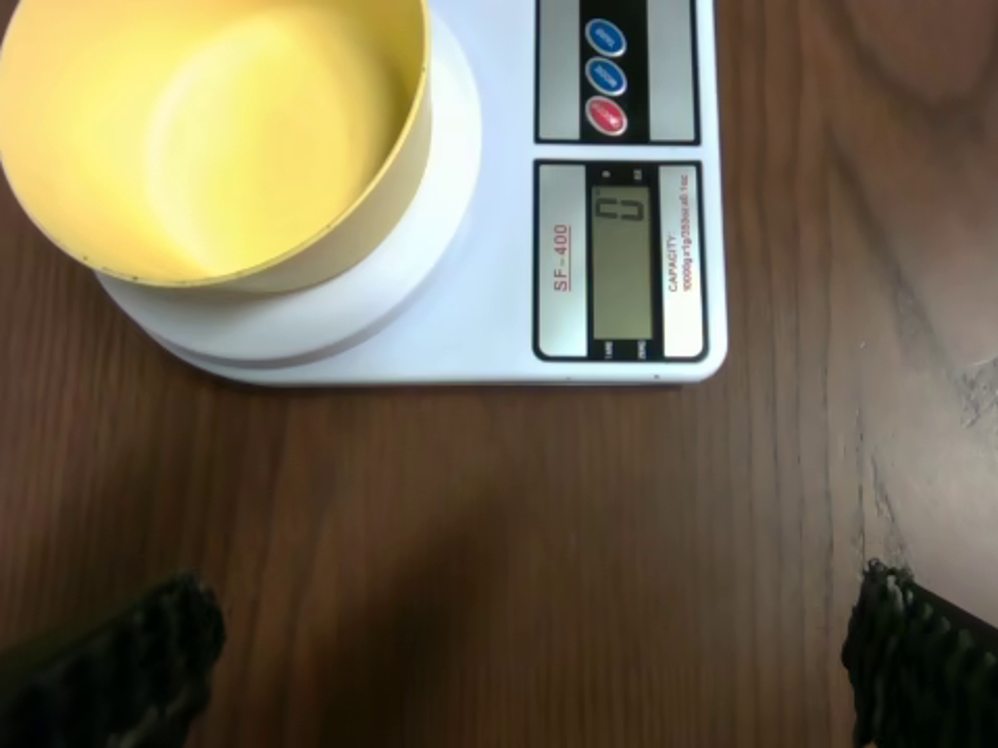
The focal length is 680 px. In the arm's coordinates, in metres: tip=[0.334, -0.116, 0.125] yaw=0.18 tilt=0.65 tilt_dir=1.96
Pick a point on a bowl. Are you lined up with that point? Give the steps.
Bowl: at (209, 136)
Spot straight below the gripper: (594, 548)
Error right in the picture ~ -0.120 m
Error up in the picture ~ 0.129 m
Picture right, in the arm's axes = (cos(yaw), sin(yaw)) = (cos(0.18), sin(0.18)) = (0.984, 0.179)
Picture up, in the arm's axes = (-sin(yaw), cos(yaw)) = (-0.179, 0.984)
Move = error right * picture right + error up * picture up = -0.120 * (0.984, 0.179) + 0.129 * (-0.179, 0.984) = (-0.141, 0.105) m
New position = tip + move = (0.334, -0.116) + (-0.141, 0.105) = (0.193, -0.011) m
Distance to move = sqrt((-0.141)**2 + 0.105**2) = 0.176 m
Lined up (within 0.02 m)? 0.176 >= 0.02, so no
